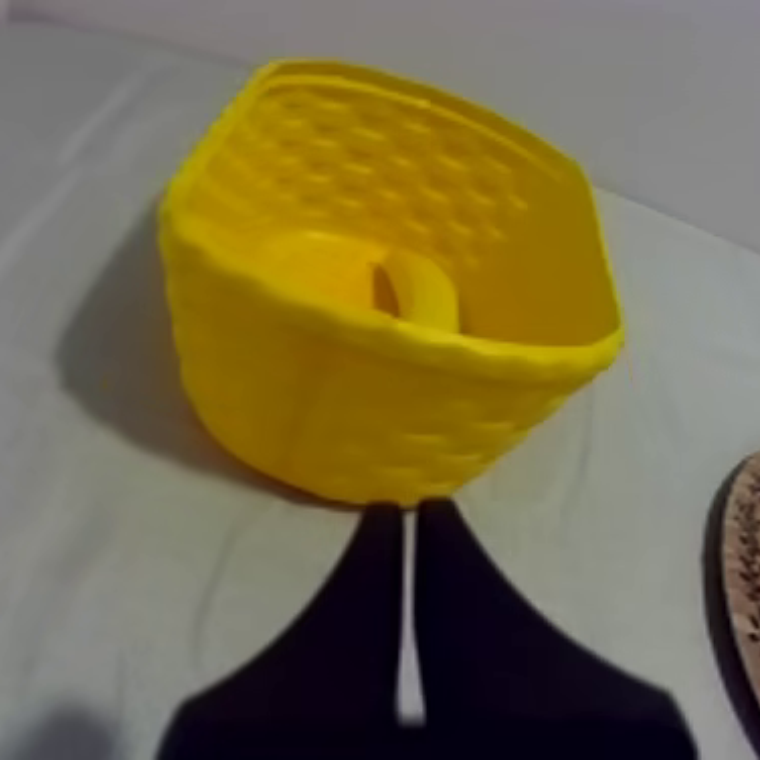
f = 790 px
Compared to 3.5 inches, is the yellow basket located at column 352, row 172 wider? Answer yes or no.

Yes

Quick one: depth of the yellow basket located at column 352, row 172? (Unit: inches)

18.6 inches

